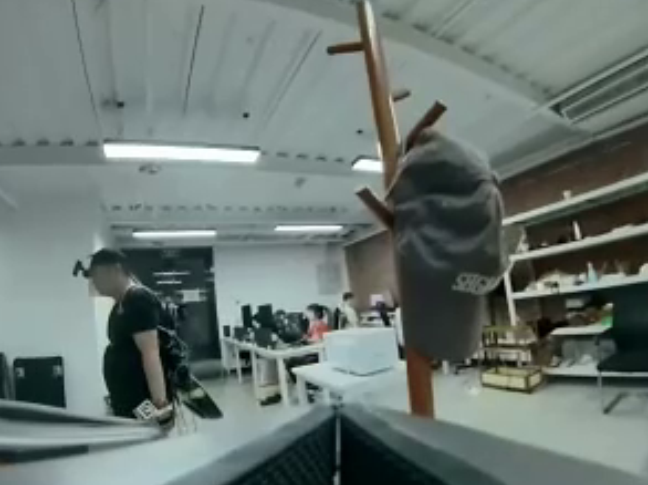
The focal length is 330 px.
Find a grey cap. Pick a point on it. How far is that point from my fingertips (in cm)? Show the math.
Where the fingertips would meet: at (316, 390), depth ≈ 10.7 cm
Grey cap: at (447, 202), depth ≈ 33.9 cm
Ahead = object depth - fingertip depth = 33.9 - 10.7 = 23.2 cm
Right of the fingertips ≈ 12.3 cm
Down from the fingertips ≈ -8.5 cm
Distance = √(ahead² + right² + down²) = √(23.2² + 12.3² + (-8.5)²) = 27.6 cm
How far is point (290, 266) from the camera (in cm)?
527.8
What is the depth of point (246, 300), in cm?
509.9
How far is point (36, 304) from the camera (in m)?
2.971
